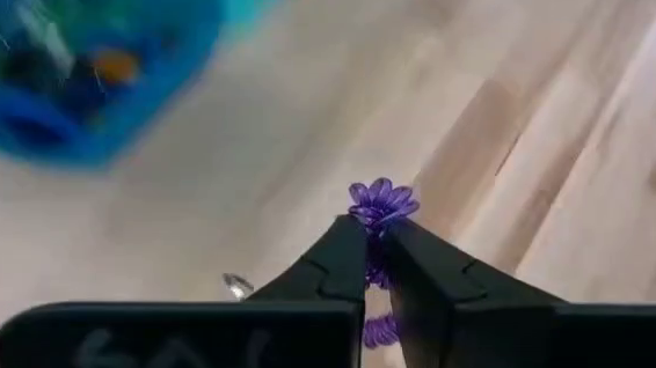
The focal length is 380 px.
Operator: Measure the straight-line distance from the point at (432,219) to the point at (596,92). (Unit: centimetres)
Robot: about 19.9 centimetres
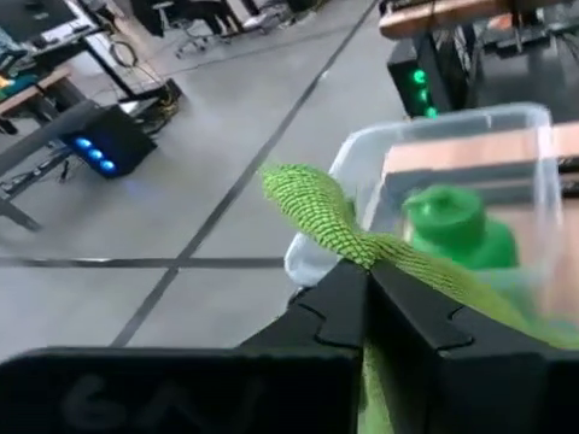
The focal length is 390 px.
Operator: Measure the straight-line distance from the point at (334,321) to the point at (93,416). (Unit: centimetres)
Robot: about 3.6 centimetres
